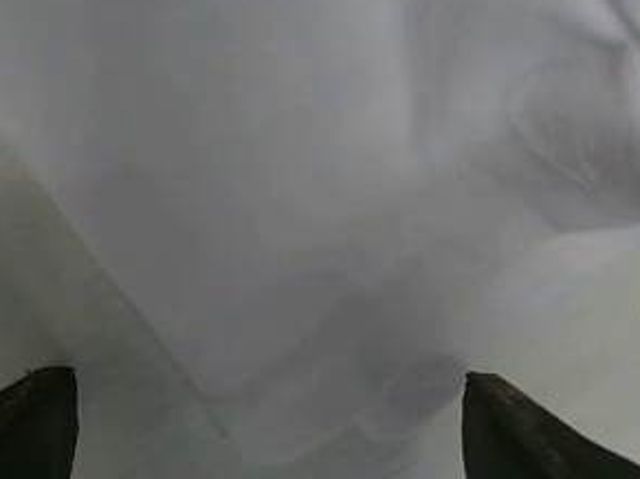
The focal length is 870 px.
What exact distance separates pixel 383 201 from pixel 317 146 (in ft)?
0.054

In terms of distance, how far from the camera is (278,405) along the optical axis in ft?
0.536

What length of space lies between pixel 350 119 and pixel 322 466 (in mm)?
72

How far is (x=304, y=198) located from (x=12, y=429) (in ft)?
0.198

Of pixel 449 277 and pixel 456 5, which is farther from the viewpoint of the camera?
pixel 449 277

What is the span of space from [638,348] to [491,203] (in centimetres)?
5.5

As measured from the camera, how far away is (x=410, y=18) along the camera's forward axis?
0.140 meters

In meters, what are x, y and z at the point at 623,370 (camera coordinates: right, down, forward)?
(0.066, 0.029, 0.188)

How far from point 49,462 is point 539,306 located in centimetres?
9.8

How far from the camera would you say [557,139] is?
0.145 metres

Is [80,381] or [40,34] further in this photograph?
[80,381]

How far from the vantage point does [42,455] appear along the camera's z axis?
5.05 inches

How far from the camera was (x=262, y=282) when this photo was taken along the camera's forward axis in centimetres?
15.1

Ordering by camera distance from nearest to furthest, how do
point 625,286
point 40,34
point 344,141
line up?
point 40,34
point 344,141
point 625,286

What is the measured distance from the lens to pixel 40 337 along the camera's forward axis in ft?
0.467

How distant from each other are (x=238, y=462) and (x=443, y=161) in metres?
0.070

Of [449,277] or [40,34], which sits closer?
[40,34]

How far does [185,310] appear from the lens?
0.149 meters

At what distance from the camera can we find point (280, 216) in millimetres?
147

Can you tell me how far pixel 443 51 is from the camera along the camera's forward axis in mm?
144

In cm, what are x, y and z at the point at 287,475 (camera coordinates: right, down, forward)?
(-0.7, 4.8, 17.1)

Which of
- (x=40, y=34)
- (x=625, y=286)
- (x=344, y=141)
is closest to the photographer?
(x=40, y=34)

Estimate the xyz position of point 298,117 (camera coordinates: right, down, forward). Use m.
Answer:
(-0.004, -0.019, 0.141)
